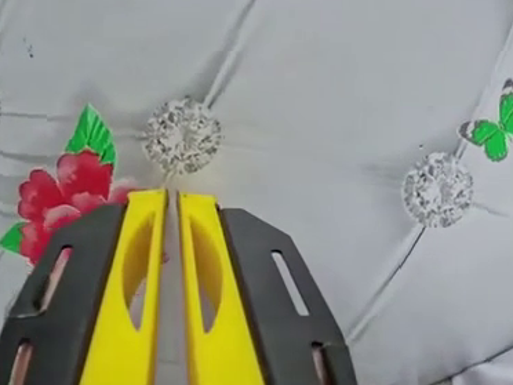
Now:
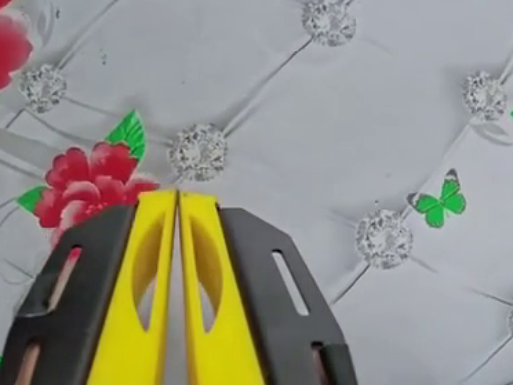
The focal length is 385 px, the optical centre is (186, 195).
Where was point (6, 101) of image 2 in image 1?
out of view
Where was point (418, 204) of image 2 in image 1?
[474, 136]
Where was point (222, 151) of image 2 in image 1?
[211, 127]
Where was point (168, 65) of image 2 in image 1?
[109, 33]
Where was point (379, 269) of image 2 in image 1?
[438, 229]
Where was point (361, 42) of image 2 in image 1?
out of view
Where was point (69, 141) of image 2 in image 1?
[28, 164]
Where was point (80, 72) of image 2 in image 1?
[9, 76]
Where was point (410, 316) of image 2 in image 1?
[478, 271]
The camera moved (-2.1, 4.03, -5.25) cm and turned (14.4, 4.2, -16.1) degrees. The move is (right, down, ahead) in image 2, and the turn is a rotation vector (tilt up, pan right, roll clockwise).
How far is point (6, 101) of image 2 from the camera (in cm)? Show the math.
Same point in image 1: out of view, so can't triangulate
Depth ≈ 24.4 cm
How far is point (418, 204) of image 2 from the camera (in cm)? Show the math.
Same point in image 1: (474, 136)
Lens distortion: too large to triangulate
Depth ≈ 20.3 cm
